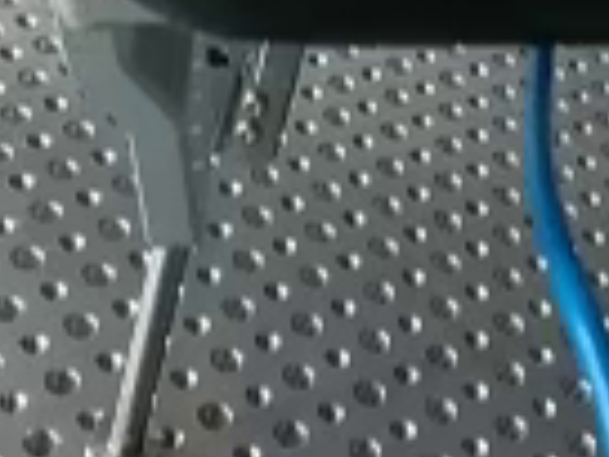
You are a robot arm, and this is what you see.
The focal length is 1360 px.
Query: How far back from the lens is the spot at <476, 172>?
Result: 460mm.
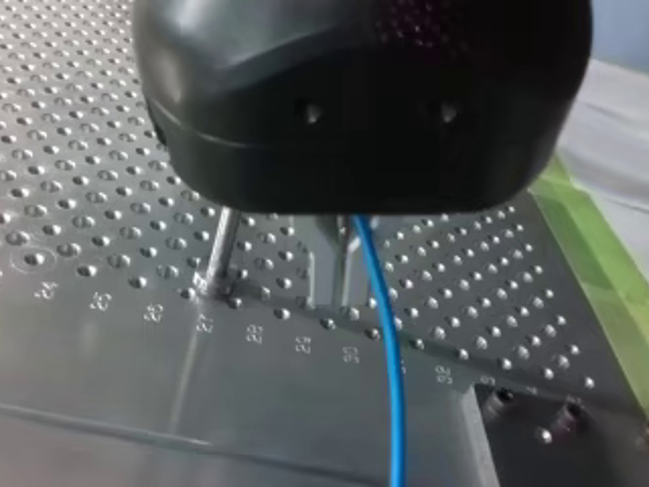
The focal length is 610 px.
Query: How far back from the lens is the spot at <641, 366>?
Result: 301mm.
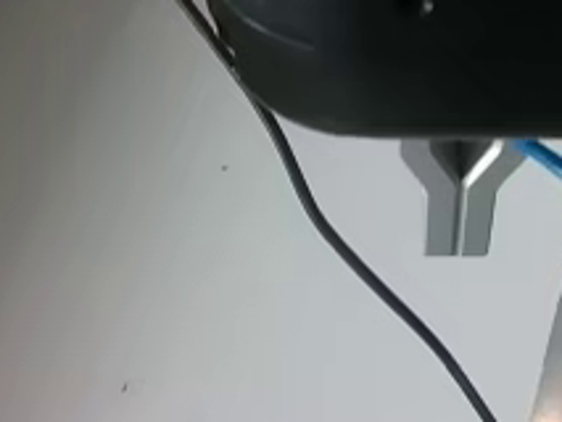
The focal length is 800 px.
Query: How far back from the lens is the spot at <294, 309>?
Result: 1247mm.
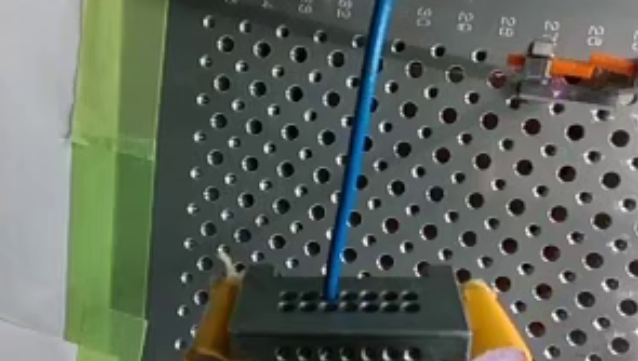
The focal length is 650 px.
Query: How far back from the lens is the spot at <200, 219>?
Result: 362mm.
